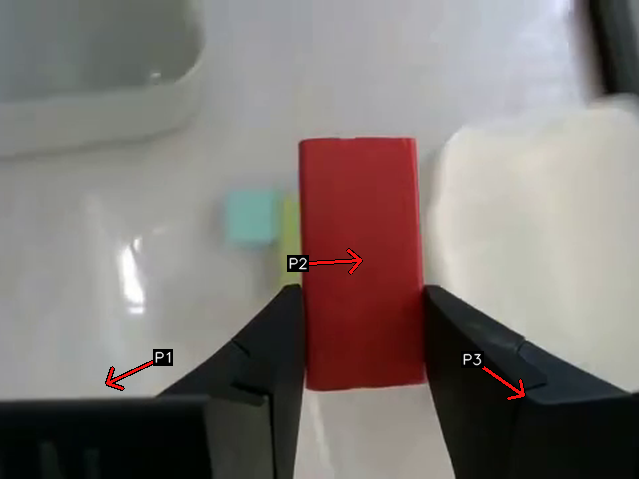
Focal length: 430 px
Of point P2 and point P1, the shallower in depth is point P2.
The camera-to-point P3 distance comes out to 2.4 inches.
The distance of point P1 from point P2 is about 8.2 inches.
